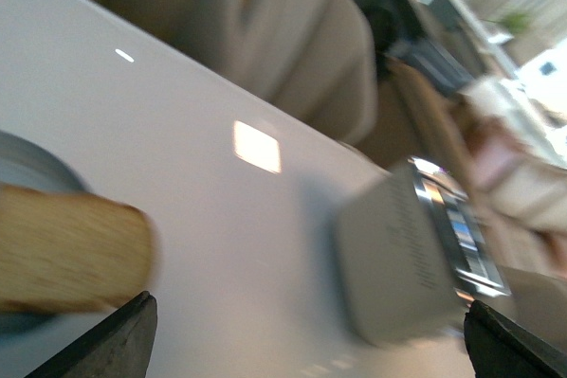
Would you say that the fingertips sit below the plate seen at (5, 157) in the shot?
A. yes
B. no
A. yes
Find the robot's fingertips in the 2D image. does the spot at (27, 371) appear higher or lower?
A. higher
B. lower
B. lower
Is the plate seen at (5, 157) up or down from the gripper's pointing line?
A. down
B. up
A. down
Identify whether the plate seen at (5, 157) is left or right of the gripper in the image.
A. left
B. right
A. left
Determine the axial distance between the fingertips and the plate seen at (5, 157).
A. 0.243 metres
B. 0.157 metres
A. 0.243 metres
